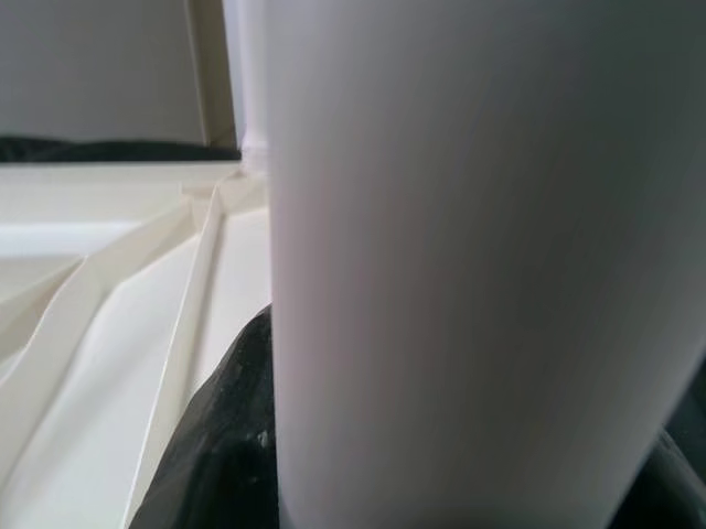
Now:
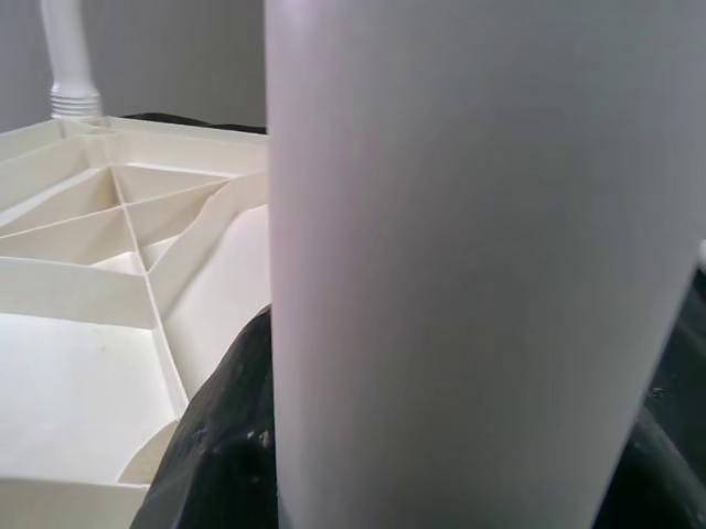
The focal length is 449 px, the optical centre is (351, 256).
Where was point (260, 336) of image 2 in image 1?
on the gripper
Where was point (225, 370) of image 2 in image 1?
on the gripper
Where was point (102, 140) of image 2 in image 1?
out of view
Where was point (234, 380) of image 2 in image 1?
on the gripper
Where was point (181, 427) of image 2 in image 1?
on the gripper
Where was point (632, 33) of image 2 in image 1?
out of view
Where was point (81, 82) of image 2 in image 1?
out of view
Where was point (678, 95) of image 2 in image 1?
out of view
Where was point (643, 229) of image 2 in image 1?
out of view
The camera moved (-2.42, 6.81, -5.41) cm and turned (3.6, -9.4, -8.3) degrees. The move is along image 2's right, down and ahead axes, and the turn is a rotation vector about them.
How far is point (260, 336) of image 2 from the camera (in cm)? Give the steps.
Same point in image 1: it moves with the camera, so can't triangulate
Depth ≈ 7.2 cm
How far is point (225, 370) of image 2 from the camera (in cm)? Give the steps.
Same point in image 1: it moves with the camera, so can't triangulate
Depth ≈ 6.8 cm
